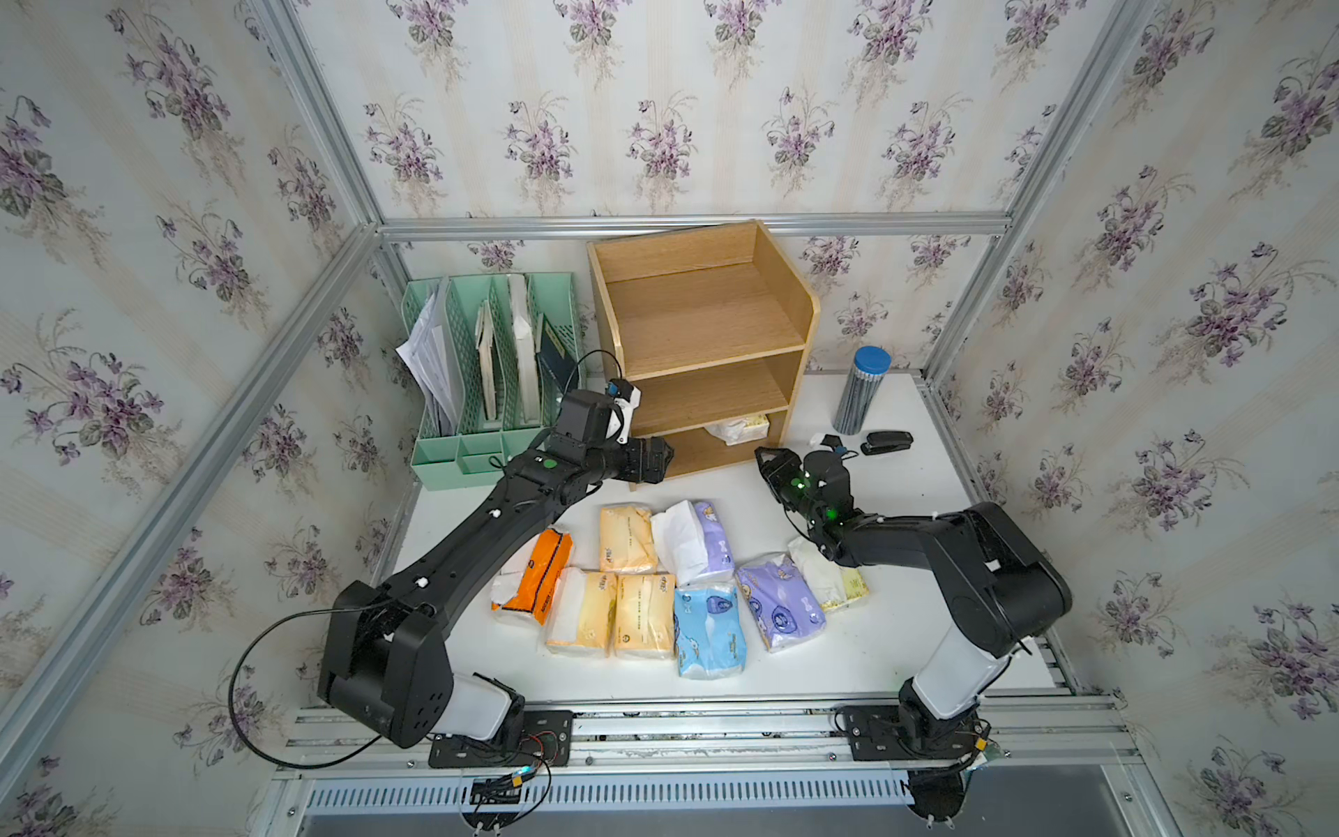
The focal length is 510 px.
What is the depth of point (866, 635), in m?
0.850
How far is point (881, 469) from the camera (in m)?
1.070
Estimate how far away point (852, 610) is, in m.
0.862
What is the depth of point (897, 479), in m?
1.079
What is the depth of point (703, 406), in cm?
94.4
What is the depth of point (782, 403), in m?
0.948
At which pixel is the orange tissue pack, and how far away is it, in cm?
(550, 561), 85.6 cm
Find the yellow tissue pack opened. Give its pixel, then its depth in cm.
(583, 608), 82.0 cm
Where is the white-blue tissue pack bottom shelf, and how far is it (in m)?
(690, 535), 0.876 m
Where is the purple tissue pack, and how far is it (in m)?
(784, 612), 0.819 m
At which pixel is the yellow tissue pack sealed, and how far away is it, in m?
(643, 614), 0.821 m
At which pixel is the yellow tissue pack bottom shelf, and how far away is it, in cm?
(625, 536), 90.3 cm
